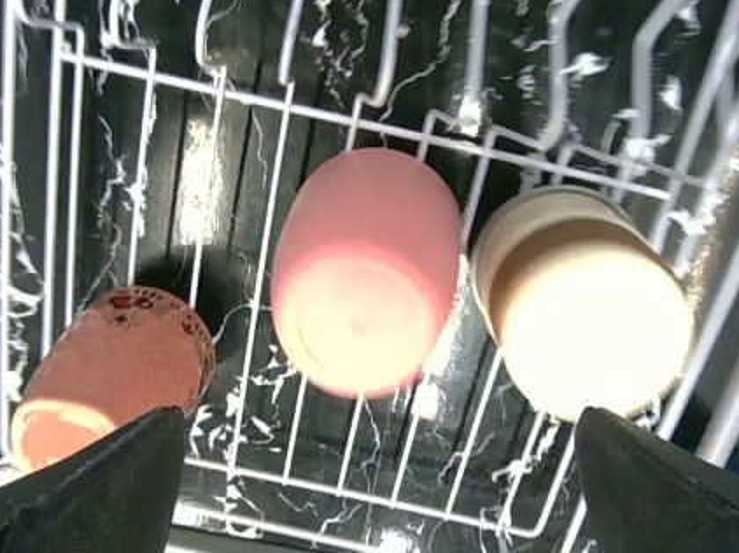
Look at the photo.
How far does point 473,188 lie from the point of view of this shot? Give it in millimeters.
325mm
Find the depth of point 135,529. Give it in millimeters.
118mm
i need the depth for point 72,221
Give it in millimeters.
351mm
